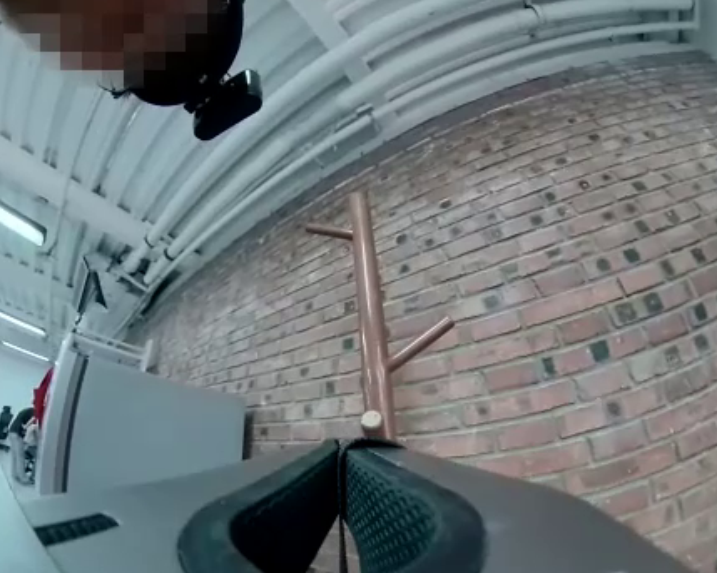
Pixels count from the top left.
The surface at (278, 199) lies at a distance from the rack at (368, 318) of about 1.267 m.
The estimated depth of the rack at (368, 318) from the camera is 0.290 m.
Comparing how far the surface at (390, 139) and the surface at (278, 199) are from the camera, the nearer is the surface at (390, 139).
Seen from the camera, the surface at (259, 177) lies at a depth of 1.168 m.
